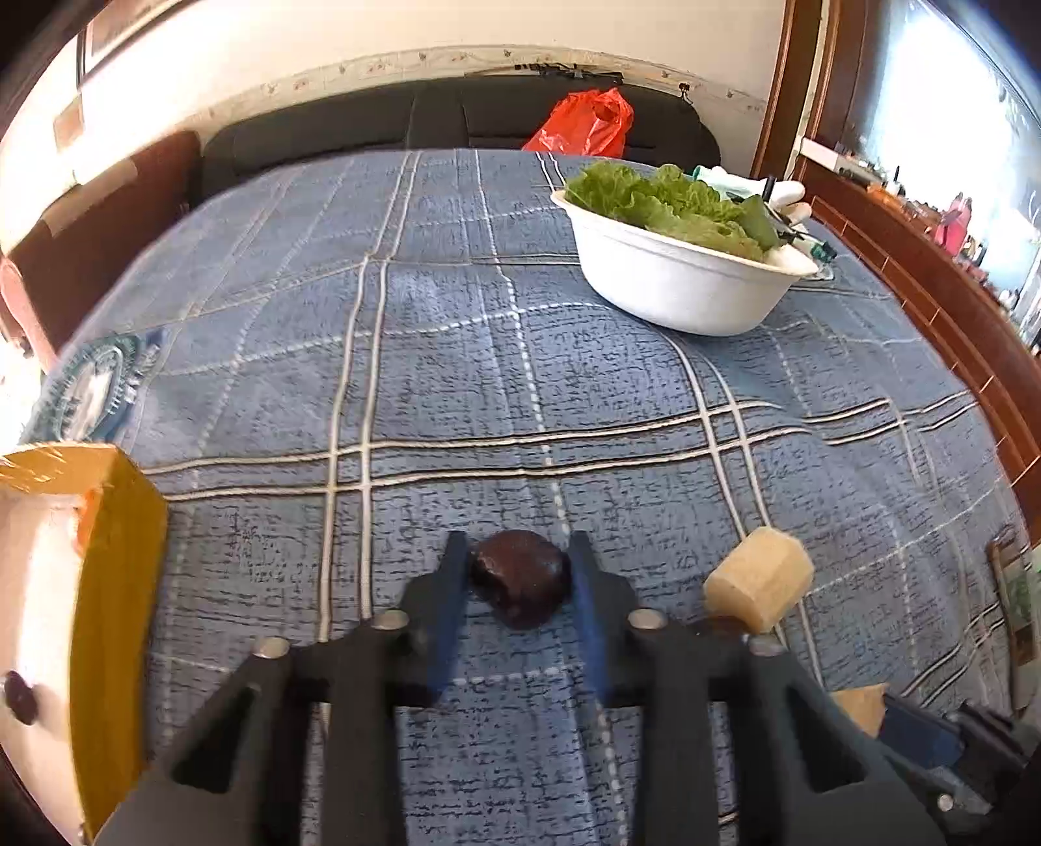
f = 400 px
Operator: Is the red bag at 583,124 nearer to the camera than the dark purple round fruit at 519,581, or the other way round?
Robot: The dark purple round fruit.
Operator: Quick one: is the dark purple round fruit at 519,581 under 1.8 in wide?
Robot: Yes.
